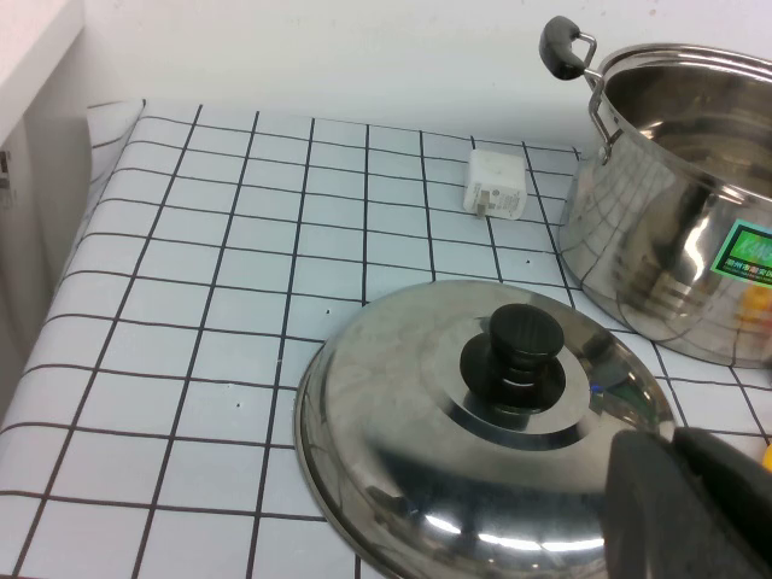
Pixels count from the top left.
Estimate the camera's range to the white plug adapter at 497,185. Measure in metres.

0.581 m

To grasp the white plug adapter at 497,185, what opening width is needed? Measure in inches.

1.9 in

